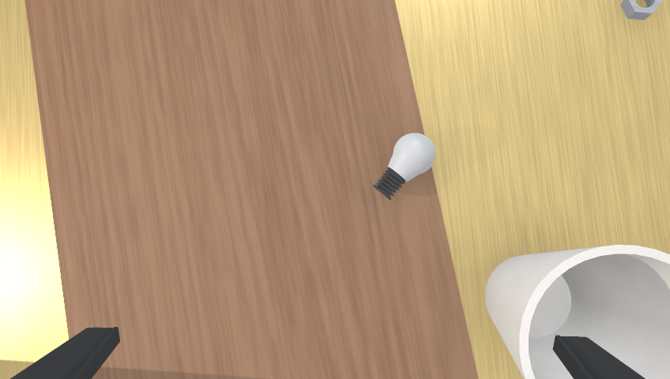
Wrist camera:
[request] To center the nut on the gripper's axis, what sideways and vertical motion is required?
A: 0.167 m to the left / 0.089 m up B: 0.167 m to the right / 0.089 m down C: 0.167 m to the left / 0.089 m down D: 0.167 m to the right / 0.089 m up
[reply] D
[request] Would you need to slide right to line up with the cup?
A: No B: Yes
[reply] B
[request] Figure out whether pixel (409, 109) lies left or right of the hand.
A: right B: left
[reply] A
[request] Is it a move to the right to line the TCP up with the bulb?
A: Yes B: No
[reply] A
[request] Which is in closer range of the fingertips, pixel (619, 35) or pixel (641, 328)?
A: pixel (619, 35) B: pixel (641, 328)
[reply] B
[request] how much further does the gripper need to advance to be level with the cup
A: 0.277 m B: 0.433 m C: 0.178 m D: 0.114 m
[reply] D
[request] Compute the distance along the gripper's forward axis from the finger tips to the bulb.
A: 0.085 m B: 0.147 m
[reply] B
